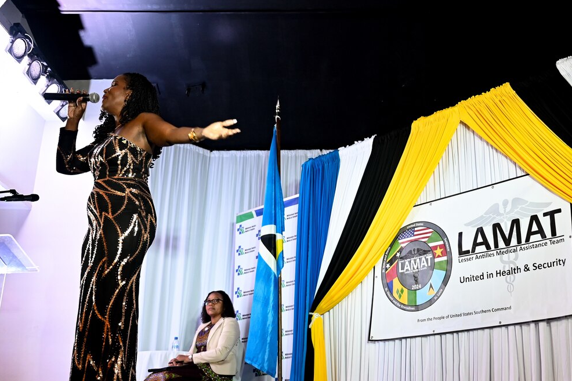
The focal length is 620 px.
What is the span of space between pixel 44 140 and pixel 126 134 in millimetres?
3778

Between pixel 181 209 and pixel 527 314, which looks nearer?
pixel 527 314

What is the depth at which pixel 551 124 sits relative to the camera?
12.6ft

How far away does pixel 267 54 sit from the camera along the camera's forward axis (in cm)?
544

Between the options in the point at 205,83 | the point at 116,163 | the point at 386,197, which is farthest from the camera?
the point at 205,83

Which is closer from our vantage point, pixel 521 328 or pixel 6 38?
pixel 521 328

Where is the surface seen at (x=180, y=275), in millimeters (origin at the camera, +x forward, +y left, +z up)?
(5939, 972, -798)

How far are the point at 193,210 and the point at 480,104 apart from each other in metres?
3.06

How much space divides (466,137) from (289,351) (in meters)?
2.40

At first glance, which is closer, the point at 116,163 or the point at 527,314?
the point at 116,163

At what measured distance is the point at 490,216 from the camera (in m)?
4.09

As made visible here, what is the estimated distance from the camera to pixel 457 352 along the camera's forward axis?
404 centimetres

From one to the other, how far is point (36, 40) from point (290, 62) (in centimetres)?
220

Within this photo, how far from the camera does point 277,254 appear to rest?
15.4 feet

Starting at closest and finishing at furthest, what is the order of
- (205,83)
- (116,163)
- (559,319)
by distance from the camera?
(116,163)
(559,319)
(205,83)

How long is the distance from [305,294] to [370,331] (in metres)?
0.87

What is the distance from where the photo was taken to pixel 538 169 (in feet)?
12.5

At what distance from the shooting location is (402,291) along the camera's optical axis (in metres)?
4.53

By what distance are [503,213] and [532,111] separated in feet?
2.30

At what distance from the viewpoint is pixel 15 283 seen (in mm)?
5577

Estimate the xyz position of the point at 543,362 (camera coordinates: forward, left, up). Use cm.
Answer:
(353, -151, -101)

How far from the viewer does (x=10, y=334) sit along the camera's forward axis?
542cm

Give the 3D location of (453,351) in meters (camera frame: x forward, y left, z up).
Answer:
(4.05, -1.12, -1.08)
